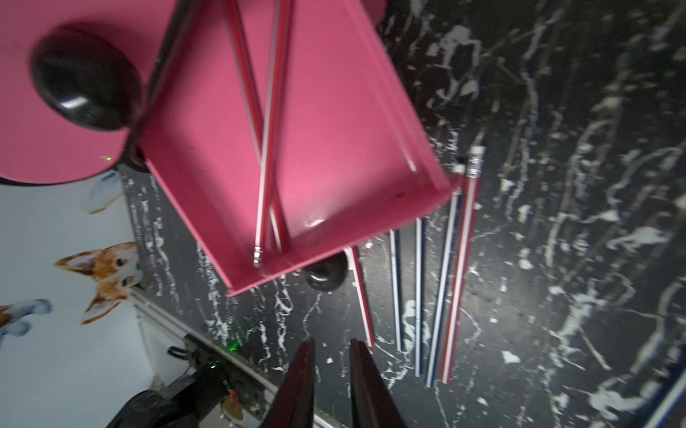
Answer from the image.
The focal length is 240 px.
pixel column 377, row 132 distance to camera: 13 cm
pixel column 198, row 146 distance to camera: 19 cm
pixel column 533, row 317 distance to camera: 17 cm
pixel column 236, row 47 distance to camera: 14 cm
